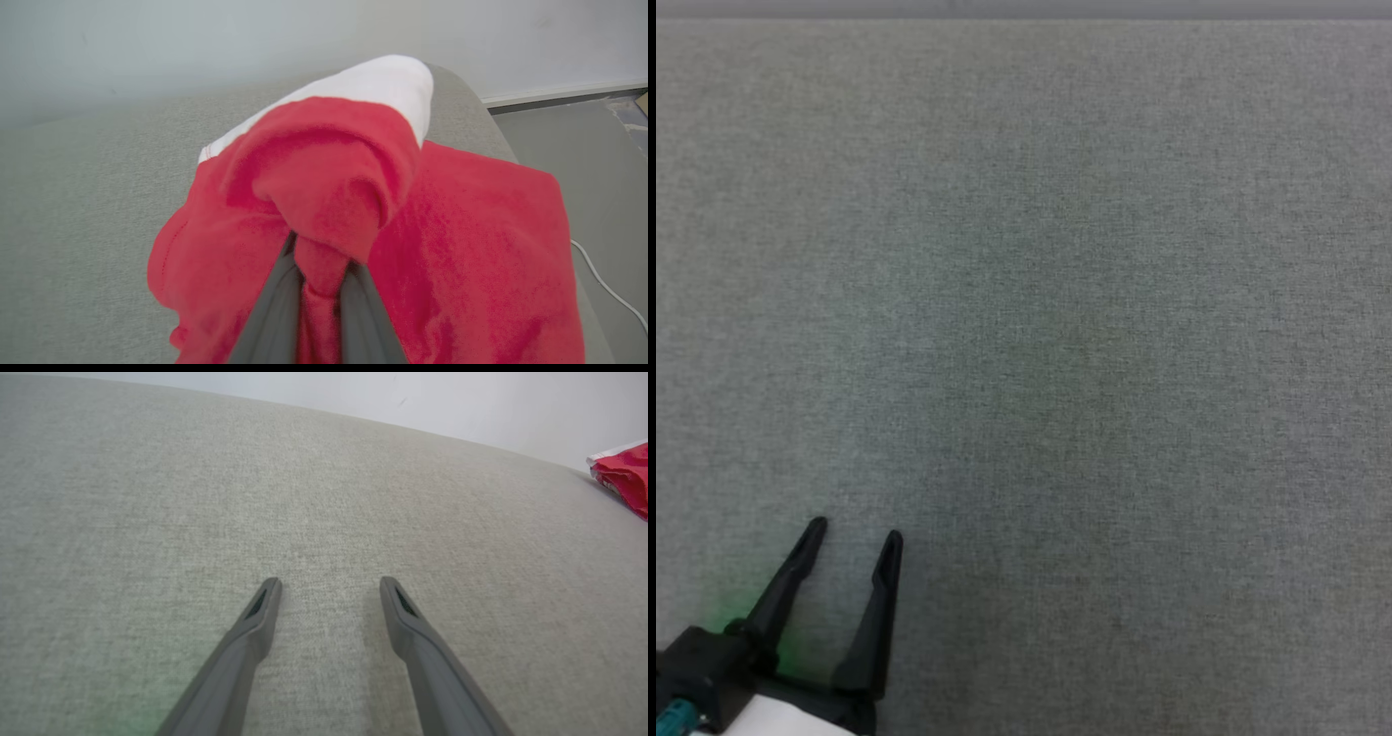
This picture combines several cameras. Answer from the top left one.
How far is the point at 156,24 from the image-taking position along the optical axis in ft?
1.05

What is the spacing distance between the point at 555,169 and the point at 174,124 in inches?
34.08

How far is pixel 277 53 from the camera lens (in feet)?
1.26

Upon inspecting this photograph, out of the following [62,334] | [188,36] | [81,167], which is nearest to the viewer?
[62,334]

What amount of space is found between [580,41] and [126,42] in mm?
755

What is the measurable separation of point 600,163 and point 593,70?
279mm

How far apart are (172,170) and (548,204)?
331mm

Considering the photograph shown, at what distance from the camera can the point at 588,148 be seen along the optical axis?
0.66 meters

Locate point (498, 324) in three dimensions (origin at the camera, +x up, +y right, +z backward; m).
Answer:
(-0.092, 0.113, -0.155)

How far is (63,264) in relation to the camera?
0.19m

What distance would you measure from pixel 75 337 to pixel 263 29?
0.38 meters

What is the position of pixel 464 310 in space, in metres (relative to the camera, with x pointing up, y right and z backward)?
(-0.083, 0.091, -0.157)

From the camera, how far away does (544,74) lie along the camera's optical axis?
51.1cm

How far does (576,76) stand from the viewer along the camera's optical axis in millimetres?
528

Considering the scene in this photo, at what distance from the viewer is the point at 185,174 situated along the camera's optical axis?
227mm

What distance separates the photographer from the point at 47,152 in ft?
0.82

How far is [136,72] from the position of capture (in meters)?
0.38

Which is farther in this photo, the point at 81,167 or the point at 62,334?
the point at 81,167

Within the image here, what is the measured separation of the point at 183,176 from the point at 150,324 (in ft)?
0.39

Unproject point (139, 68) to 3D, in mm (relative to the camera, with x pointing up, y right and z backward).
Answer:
(174, -280, -374)

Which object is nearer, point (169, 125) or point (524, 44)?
point (169, 125)

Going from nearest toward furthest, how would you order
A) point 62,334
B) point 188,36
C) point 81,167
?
point 62,334
point 81,167
point 188,36

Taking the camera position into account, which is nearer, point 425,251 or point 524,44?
point 425,251
